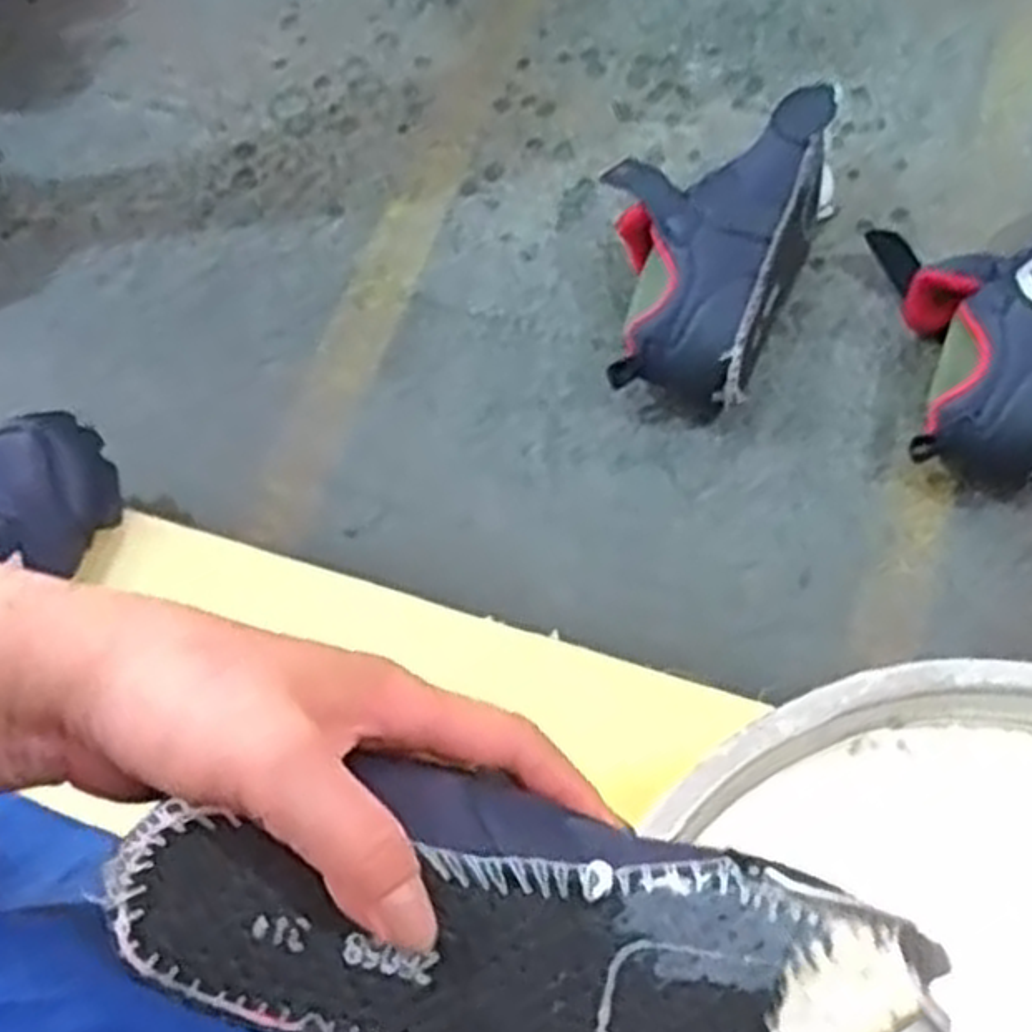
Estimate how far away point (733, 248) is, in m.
0.700
